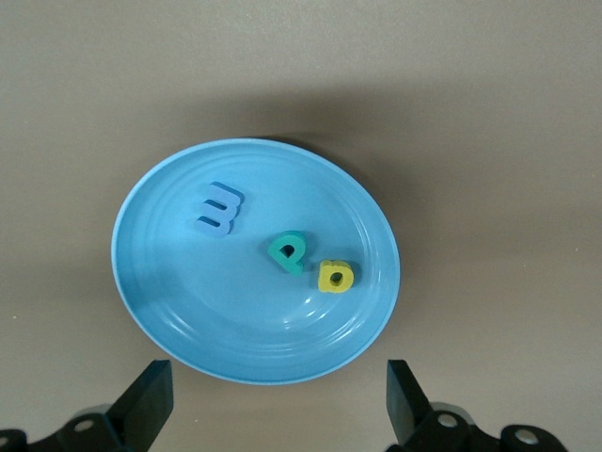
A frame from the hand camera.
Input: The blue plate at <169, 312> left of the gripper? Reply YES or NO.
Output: YES
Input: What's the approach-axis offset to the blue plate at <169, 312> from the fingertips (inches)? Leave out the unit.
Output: 4.4
